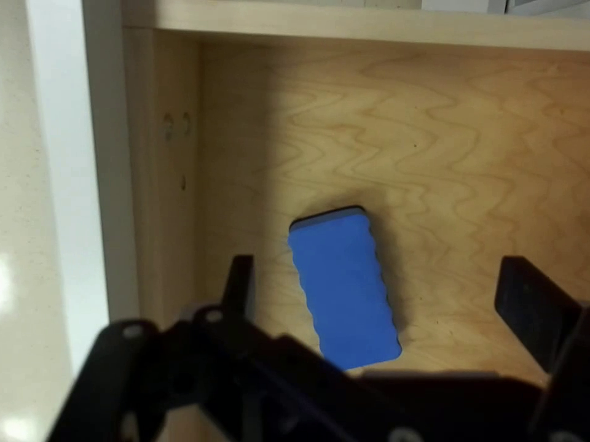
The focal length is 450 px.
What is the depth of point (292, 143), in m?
0.30
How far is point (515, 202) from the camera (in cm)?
30.5
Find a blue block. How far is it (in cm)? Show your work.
Pixel: (332, 241)
Edges: (307, 298), (382, 280)
Apparent size = √((382 - 307)² + (298 - 280)²) = 77 px
True size ≈ 5.4 cm
Depth = focal length · true size / apparent size = 450 · 5.4 / 77 = 31.6 cm
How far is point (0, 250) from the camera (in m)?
0.33
